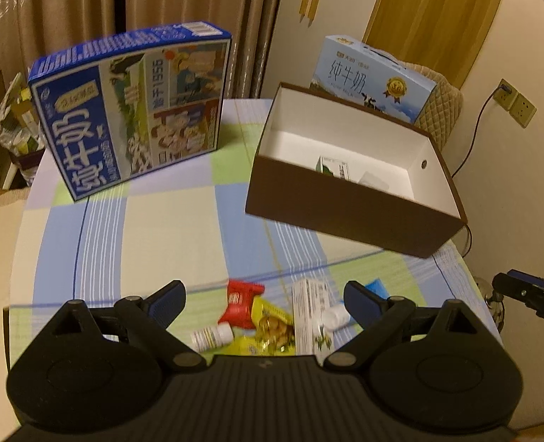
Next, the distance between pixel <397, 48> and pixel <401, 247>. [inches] 22.8 in
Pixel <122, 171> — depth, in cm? 37.3 cm
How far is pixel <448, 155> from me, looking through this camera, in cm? 87.2 cm
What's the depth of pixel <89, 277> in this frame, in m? 0.291 m
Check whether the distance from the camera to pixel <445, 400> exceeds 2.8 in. nope
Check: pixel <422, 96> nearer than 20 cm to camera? nope
